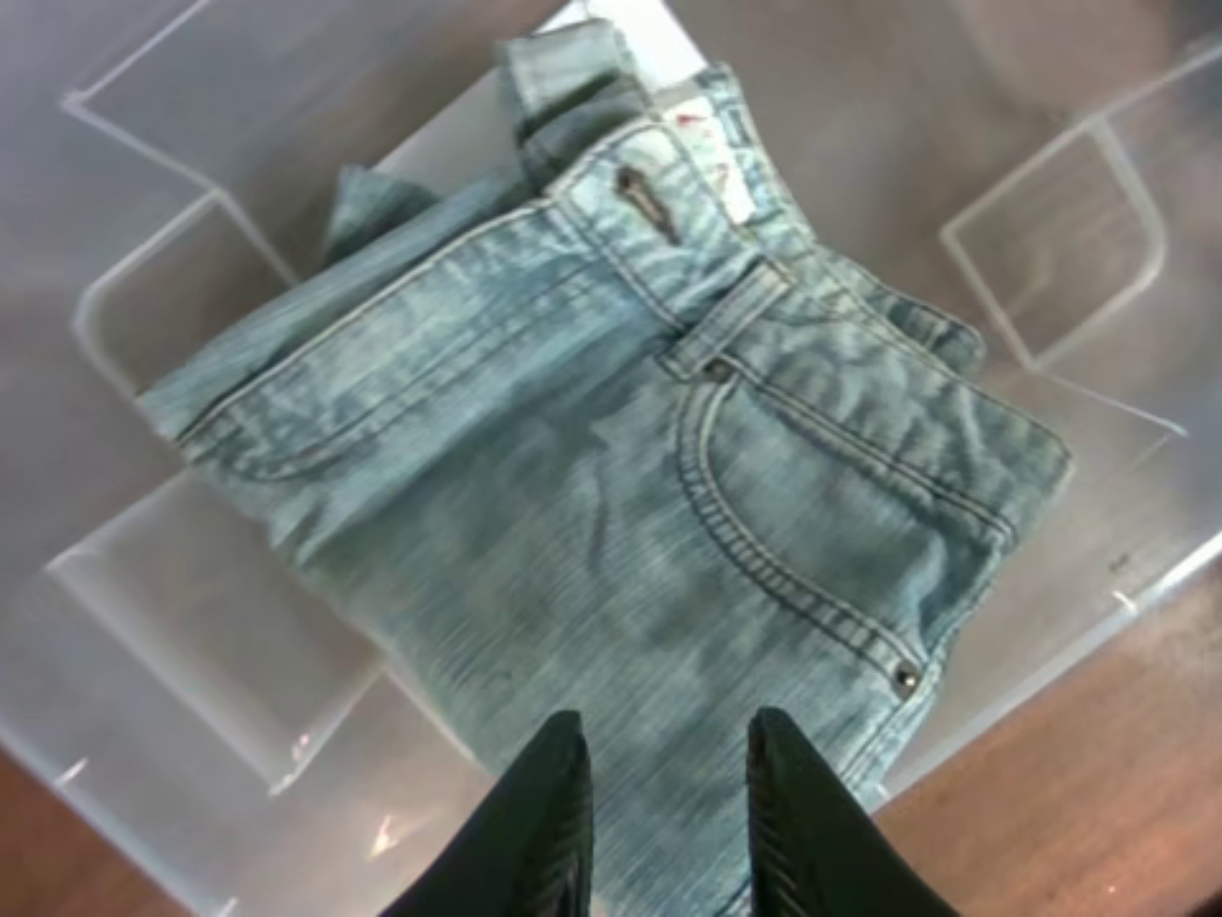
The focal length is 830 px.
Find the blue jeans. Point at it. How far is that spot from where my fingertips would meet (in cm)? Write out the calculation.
Where the fingertips would meet: at (668, 754), depth: about 9.5 cm
Blue jeans: at (619, 454), depth: about 25.4 cm
Ahead = object depth - fingertip depth = 25.4 - 9.5 = 15.9 cm
Right of the fingertips: about -1.7 cm
Down from the fingertips: about -3.6 cm
Total distance = sqrt(ahead^2 + right^2 + down^2) = sqrt(15.9^2 + (-1.7)^2 + (-3.6)^2) = 16.4 cm
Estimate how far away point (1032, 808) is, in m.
0.386
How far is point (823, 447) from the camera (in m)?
0.258
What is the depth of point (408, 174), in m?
0.299
